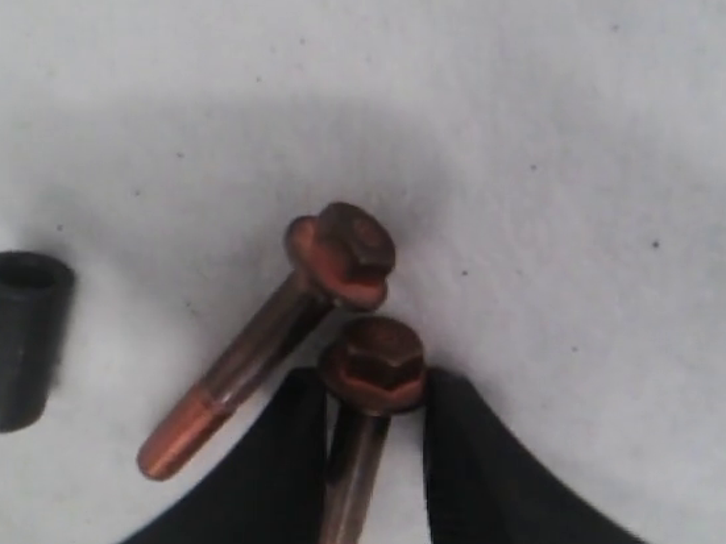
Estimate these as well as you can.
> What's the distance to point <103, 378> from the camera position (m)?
Its depth is about 0.137 meters.
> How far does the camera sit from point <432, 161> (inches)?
4.3 inches from the camera.
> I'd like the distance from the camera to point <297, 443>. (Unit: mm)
Estimated at 89 millimeters.
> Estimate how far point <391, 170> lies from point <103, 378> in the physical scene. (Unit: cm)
roughly 7.6 centimeters
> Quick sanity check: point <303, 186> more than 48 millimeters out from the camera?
yes
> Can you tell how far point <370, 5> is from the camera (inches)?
4.1 inches, roughly.
